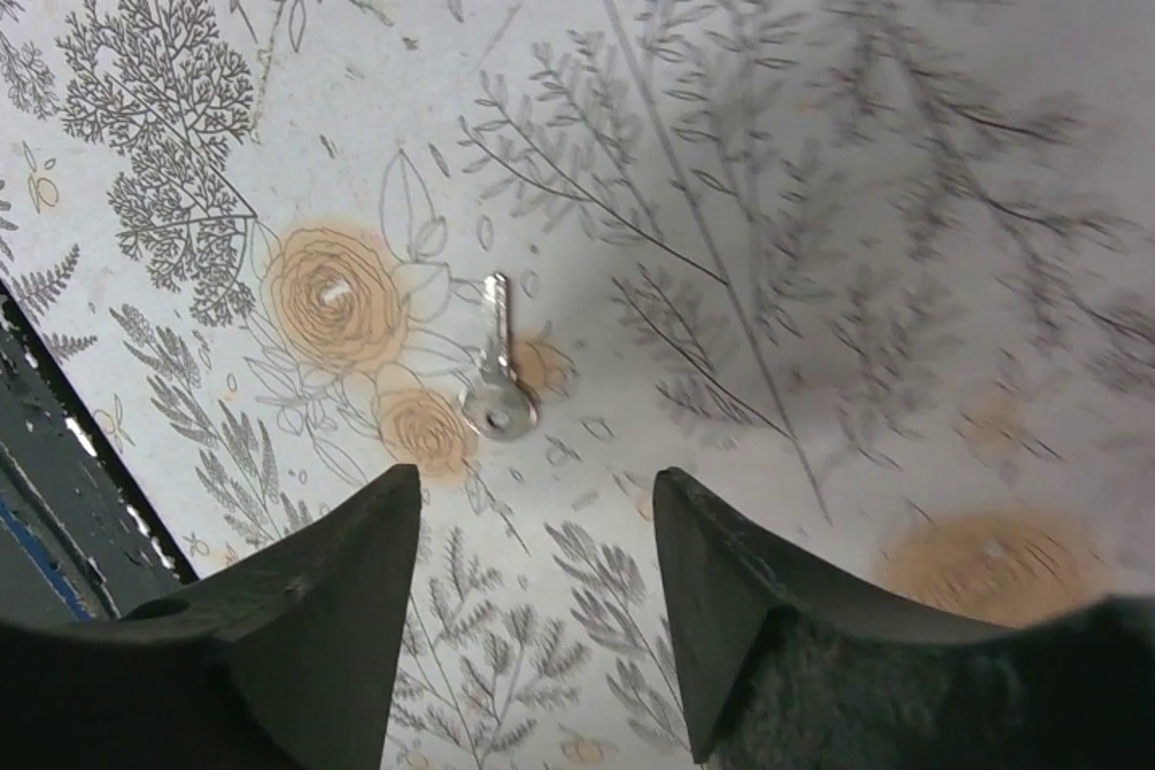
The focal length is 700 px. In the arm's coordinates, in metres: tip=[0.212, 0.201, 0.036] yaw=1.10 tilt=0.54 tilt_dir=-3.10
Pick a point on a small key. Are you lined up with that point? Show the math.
Small key: pixel (496, 403)
Where the gripper would land: (570, 421)
Gap right in the picture ≈ -0.019 m
Gap up in the picture ≈ 0.004 m
Picture right, in the arm's axes = (cos(yaw), sin(yaw)) = (cos(1.10), sin(1.10)) = (0.454, 0.891)
Picture up, in the arm's axes = (-sin(yaw), cos(yaw)) = (-0.891, 0.454)
Move = gap right × picture right + gap up × picture up = -0.019 × (0.454, 0.891) + 0.004 × (-0.891, 0.454) = (-0.012, -0.015) m
New position = tip + move = (0.212, 0.201) + (-0.012, -0.015) = (0.200, 0.186) m
Distance to move = √((-0.012)² + (-0.015)²) = 0.019 m
Lined up (within 0.02 m)? 0.019 < 0.02, so yes
